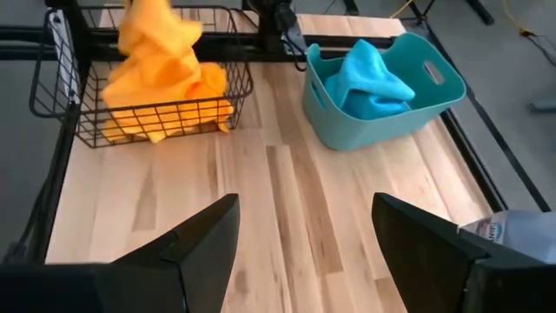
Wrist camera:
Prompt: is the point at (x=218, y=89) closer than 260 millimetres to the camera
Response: No.

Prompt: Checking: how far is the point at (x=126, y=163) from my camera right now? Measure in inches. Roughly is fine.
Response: 18 inches.

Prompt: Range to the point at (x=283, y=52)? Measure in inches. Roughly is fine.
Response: 25 inches.

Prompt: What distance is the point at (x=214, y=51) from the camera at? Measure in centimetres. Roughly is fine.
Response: 60 centimetres.

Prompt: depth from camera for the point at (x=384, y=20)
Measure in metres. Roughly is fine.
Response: 0.80 metres.

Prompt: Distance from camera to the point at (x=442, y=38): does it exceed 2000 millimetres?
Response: Yes.

